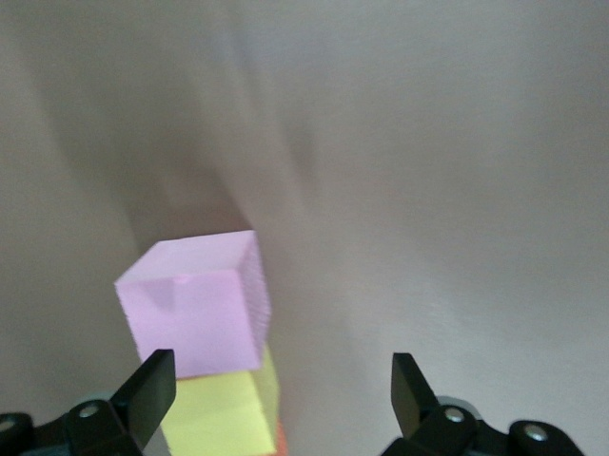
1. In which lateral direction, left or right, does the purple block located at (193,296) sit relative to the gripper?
left
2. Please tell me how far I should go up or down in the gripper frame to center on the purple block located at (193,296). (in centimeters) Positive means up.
+2.9
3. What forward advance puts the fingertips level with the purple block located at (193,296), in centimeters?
1.8
